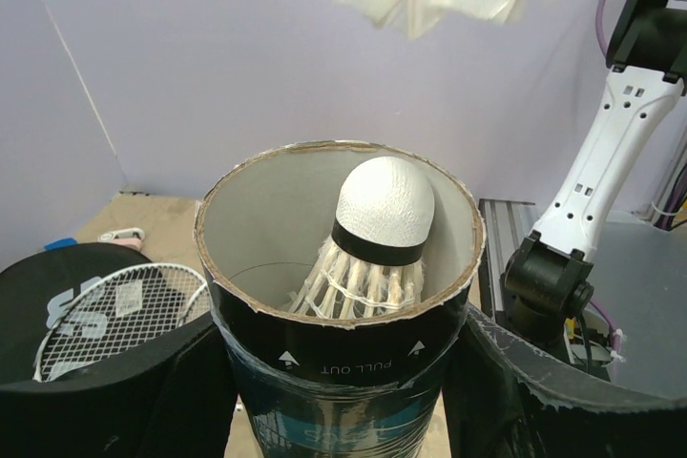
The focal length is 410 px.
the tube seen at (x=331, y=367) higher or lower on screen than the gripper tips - lower
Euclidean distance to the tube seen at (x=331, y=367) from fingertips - 2.5 in
